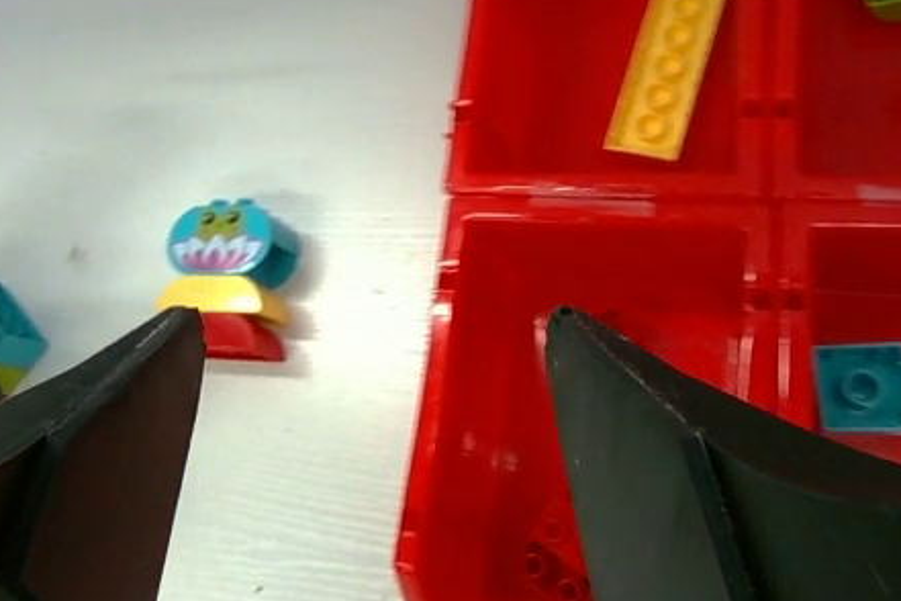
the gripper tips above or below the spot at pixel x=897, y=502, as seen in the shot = above
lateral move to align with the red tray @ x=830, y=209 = 0.15m right
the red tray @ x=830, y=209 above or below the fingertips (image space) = above
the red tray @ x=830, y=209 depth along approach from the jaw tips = 0.09m
